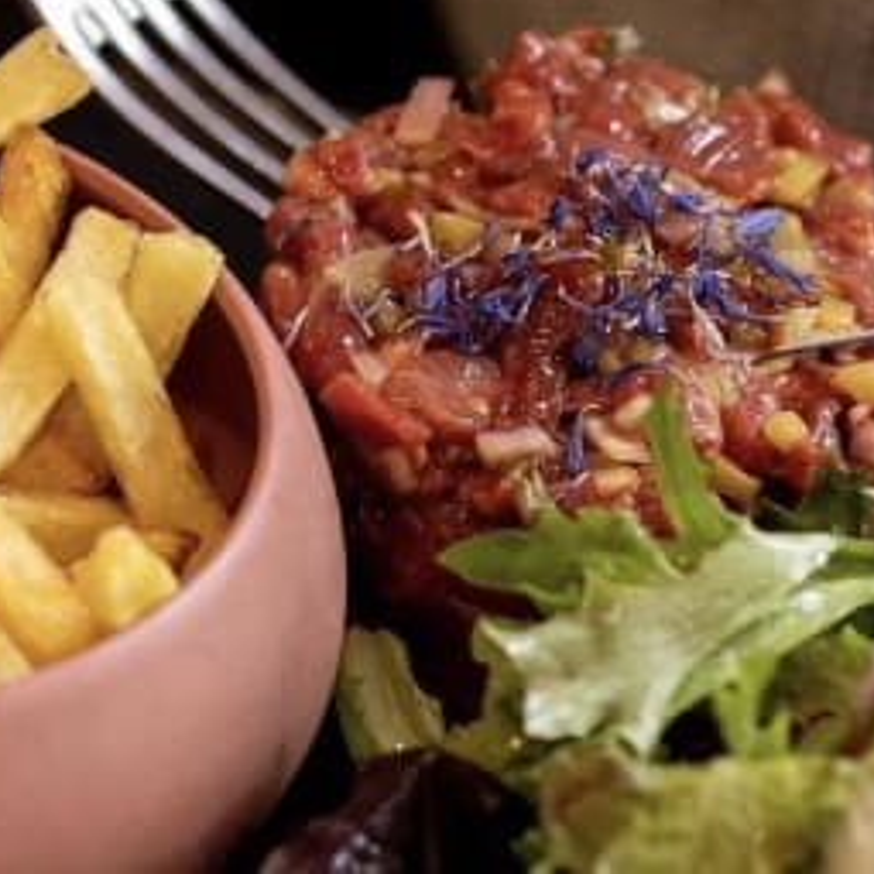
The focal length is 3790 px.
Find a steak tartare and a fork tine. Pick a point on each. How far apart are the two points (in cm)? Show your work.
Steak tartare: at (591, 303), depth ≈ 52.1 cm
Fork tine: at (149, 114), depth ≈ 59.1 cm
Difference across the image ≈ 7.4 cm
Depth difference = 59.1 − 52.1 = 7.0 cm
Straight-line distance = √(difference across the image² + depth difference²) = √(7.4² + 7.0²) = 10.2 cm
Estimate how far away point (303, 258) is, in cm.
53.7
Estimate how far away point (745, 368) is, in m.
0.52
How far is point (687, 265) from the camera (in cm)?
53.1
